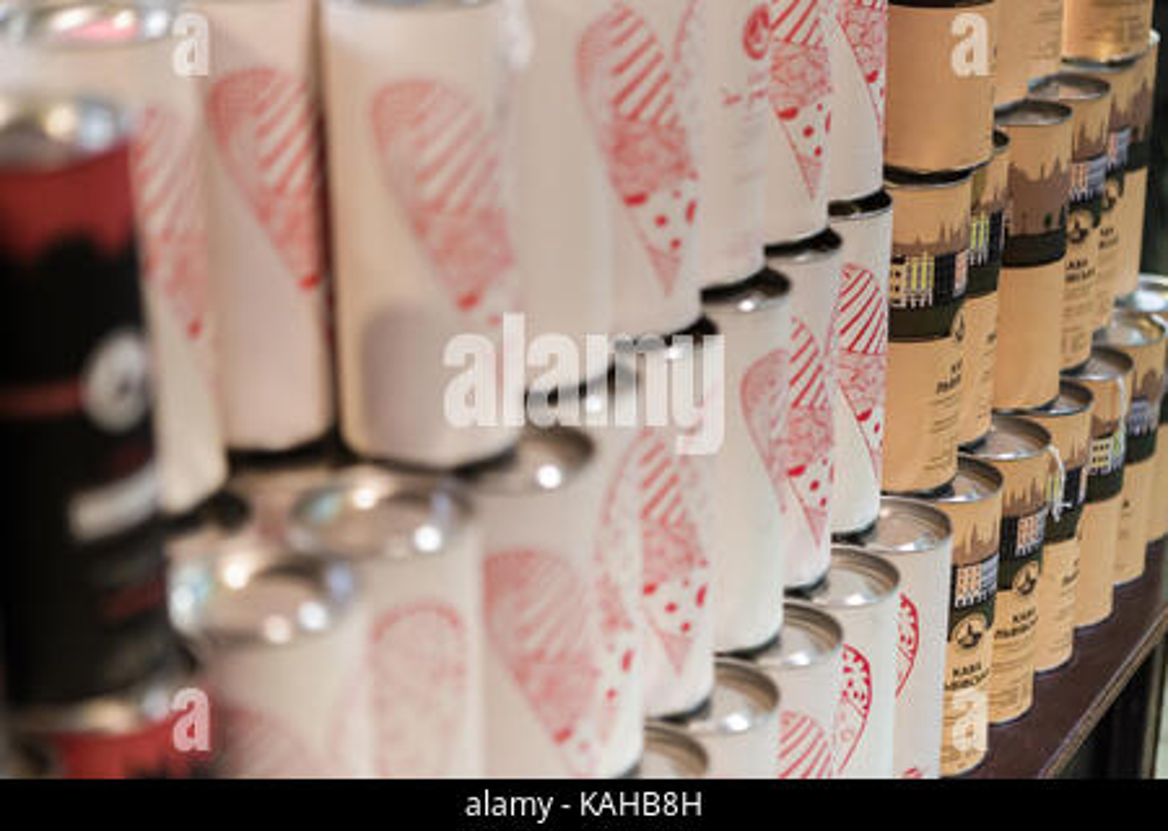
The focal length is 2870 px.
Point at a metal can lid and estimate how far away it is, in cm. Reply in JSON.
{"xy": [380, 515], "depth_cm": 109.4}
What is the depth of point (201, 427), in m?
1.101
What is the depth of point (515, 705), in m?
1.152
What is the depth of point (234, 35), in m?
1.093
